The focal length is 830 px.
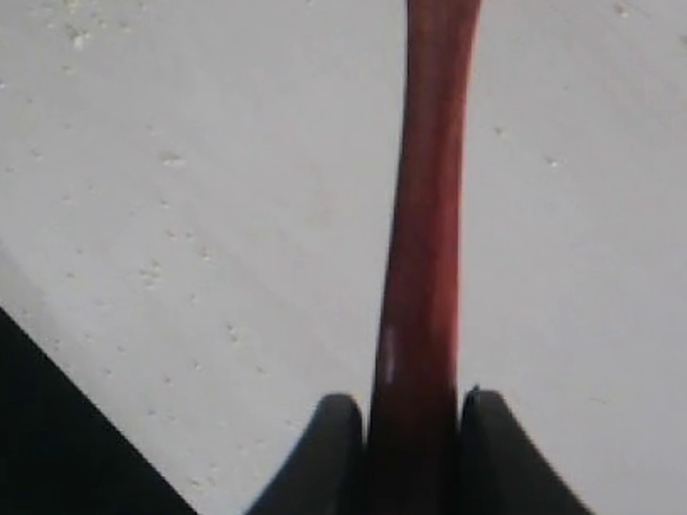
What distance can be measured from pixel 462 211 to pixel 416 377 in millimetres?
138

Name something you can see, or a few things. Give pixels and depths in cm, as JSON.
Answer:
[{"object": "handle", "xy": [430, 202], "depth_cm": 11.4}]

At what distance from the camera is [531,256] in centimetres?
24.3

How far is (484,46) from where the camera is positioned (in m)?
0.228

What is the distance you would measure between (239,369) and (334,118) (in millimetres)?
96

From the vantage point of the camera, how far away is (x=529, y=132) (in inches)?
9.10

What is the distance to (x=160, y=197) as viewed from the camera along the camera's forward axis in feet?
0.913

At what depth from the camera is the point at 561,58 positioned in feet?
0.728

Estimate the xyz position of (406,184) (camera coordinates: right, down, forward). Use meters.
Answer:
(0.009, -0.010, 0.116)

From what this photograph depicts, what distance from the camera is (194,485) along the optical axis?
1.033 ft

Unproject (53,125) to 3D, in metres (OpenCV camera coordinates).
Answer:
(-0.095, -0.044, 0.283)

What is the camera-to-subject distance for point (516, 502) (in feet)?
0.283

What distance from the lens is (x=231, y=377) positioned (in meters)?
0.293

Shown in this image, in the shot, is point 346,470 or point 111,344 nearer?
point 346,470

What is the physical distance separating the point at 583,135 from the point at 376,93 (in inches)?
2.40

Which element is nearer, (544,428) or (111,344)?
(544,428)

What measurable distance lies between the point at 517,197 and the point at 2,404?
210 millimetres

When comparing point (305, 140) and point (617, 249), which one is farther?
point (305, 140)
